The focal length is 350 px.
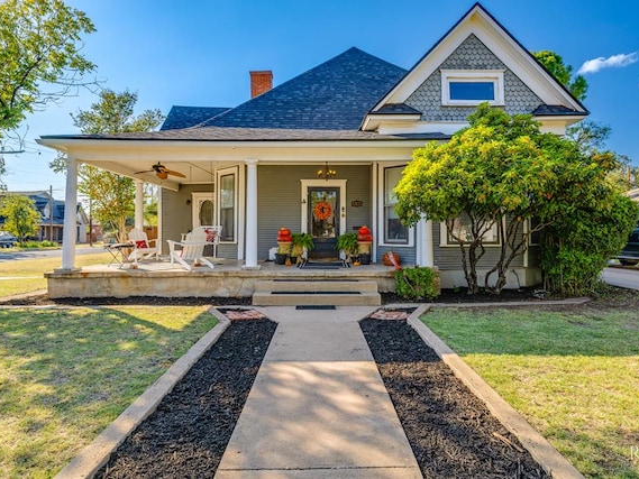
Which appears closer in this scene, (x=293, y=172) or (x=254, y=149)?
(x=254, y=149)

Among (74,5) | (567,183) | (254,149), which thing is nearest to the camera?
(567,183)

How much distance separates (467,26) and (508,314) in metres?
7.61

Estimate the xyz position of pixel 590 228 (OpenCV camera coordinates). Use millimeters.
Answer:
(5686, -236, 7090)

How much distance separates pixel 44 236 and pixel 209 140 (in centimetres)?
5279

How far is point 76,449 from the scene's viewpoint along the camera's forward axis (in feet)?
7.45

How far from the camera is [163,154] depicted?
7.81 metres

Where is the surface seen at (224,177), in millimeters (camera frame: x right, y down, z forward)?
(-2820, -1829, 10361)

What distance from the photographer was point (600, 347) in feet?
13.6

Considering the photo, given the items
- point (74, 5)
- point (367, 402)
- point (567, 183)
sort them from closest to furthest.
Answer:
1. point (367, 402)
2. point (567, 183)
3. point (74, 5)

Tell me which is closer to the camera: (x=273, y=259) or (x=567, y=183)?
(x=567, y=183)

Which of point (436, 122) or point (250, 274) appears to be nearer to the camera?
point (250, 274)

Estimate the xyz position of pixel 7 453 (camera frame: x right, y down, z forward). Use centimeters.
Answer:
(-196, 135, 224)

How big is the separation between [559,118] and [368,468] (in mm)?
9863

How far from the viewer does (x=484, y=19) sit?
8.80 metres

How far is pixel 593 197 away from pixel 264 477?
7.16m

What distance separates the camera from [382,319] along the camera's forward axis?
574 cm

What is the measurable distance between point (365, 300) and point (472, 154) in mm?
3364

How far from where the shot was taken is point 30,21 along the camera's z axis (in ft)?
29.4

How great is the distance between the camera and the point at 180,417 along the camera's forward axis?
2.72 metres

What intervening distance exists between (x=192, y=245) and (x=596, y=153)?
8401mm

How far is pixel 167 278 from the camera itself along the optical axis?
24.8ft

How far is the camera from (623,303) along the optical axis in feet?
21.9
